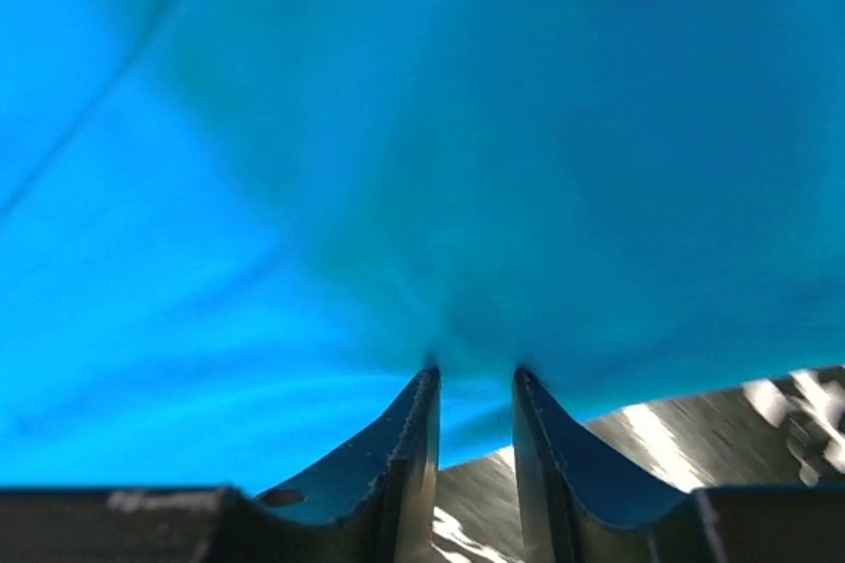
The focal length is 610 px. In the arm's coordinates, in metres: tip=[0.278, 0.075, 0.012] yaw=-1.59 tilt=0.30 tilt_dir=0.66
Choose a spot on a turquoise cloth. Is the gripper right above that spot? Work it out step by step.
Turquoise cloth: pixel (293, 166)
Where the gripper would land: (477, 376)
Error right in the picture ≈ -0.037 m
Error up in the picture ≈ 0.055 m
Picture right, in the arm's axes = (cos(yaw), sin(yaw)) = (cos(-1.59), sin(-1.59)) = (-0.019, -1.000)
Picture up, in the arm's axes = (-sin(yaw), cos(yaw)) = (1.000, -0.019)
Move = error right · picture right + error up · picture up = -0.037 · (-0.019, -1.000) + 0.055 · (1.000, -0.019) = (0.056, 0.036) m
New position = tip + move = (0.278, 0.075) + (0.056, 0.036) = (0.334, 0.111) m
Length of the move = √(0.056² + 0.036²) = 0.067 m
Lined up (within 0.02 m)? 0.067 ≥ 0.02, so no
